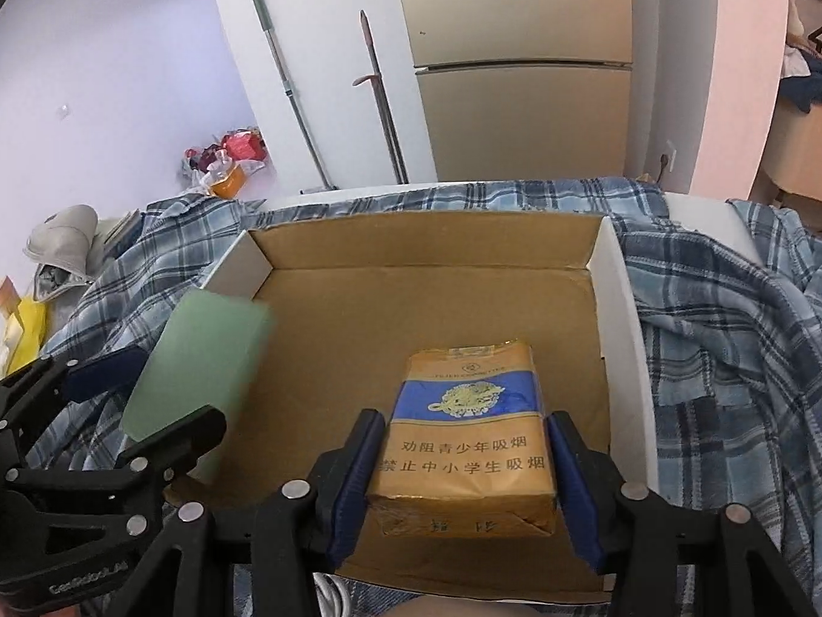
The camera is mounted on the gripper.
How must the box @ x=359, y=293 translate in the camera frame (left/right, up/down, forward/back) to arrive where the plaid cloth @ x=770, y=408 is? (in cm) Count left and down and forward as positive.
-22.0, 6.2, -9.4
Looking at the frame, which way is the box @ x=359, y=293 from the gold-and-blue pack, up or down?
up
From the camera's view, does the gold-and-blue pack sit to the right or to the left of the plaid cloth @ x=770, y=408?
left
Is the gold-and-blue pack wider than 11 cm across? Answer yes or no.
no
